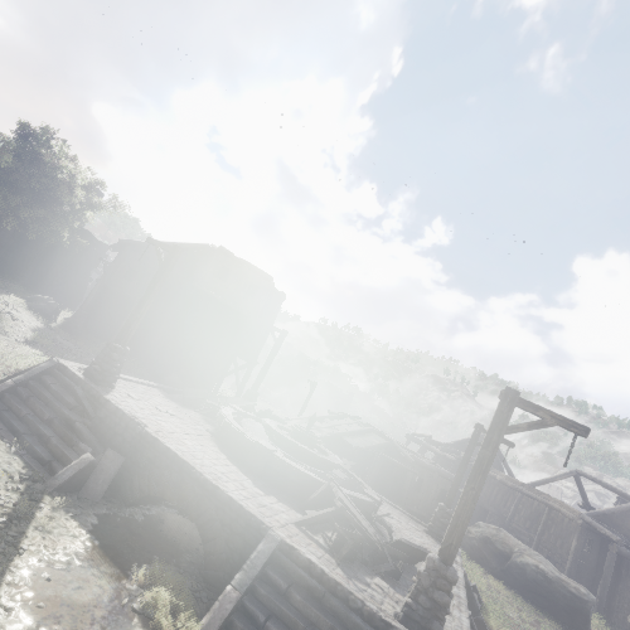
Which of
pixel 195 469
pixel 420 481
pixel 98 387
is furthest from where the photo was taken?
pixel 420 481

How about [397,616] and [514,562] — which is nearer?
[397,616]

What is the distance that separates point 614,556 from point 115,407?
32.5 m

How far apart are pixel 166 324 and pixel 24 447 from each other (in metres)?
18.2

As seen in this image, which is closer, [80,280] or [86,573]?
[86,573]

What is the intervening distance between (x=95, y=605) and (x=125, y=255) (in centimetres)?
2514

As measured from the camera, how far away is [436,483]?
30.0 m

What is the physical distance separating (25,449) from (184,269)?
78.4 feet

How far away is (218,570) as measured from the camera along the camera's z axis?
8410 millimetres

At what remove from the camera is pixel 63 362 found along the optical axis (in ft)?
37.5

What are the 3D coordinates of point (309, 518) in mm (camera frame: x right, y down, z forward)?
(-200, 4660, 9762)

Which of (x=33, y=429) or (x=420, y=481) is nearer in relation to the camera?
(x=33, y=429)

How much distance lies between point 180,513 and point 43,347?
1294 cm

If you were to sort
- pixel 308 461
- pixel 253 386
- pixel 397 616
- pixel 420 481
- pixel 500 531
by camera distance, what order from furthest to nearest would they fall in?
pixel 420 481, pixel 500 531, pixel 253 386, pixel 308 461, pixel 397 616

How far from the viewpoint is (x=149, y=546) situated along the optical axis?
8520mm

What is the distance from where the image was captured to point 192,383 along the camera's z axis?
28.0 metres

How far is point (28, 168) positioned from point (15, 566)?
2704cm

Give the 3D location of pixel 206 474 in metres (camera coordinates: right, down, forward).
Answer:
(-2.51, 3.56, 9.21)

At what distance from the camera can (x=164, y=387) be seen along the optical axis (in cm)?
1590

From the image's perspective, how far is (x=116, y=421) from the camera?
10143mm

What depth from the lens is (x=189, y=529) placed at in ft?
33.2

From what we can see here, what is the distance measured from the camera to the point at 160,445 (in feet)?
31.5

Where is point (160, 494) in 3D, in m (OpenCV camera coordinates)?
(-3.54, 4.02, 9.18)
